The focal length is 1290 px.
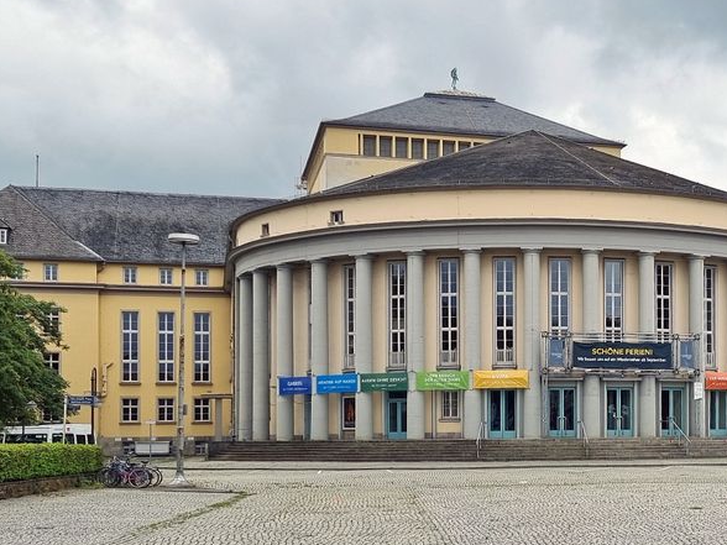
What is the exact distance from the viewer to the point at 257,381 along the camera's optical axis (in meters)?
63.8

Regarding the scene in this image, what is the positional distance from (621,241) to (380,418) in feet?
43.3

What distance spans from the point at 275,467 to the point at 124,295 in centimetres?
3259

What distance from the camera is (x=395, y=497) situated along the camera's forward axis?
2919 cm

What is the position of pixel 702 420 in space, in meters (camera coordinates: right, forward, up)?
(14.78, 55.59, -6.47)

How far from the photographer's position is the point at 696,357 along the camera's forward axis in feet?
184

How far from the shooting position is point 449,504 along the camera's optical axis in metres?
26.4

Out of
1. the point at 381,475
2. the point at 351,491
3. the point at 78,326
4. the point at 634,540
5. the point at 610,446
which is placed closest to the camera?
the point at 634,540

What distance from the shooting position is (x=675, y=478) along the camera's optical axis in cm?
3516

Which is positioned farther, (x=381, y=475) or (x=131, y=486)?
(x=381, y=475)

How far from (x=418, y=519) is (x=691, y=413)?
36.3 metres

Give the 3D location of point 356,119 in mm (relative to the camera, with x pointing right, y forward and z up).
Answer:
(-394, 75437, 8993)

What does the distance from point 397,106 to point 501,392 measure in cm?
2824

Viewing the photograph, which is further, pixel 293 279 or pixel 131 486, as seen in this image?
pixel 293 279

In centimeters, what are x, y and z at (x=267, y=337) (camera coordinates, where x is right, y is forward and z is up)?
(-477, 6471, -327)

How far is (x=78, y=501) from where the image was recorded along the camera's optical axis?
2888cm

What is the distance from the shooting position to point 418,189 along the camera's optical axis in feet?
185

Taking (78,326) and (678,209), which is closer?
(678,209)

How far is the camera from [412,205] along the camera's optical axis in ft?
186

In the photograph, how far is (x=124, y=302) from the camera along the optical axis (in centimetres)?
7816

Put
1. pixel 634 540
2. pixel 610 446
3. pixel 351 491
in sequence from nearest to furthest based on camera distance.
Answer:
pixel 634 540 < pixel 351 491 < pixel 610 446

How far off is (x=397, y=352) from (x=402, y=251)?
178 inches

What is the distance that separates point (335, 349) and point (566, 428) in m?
11.3
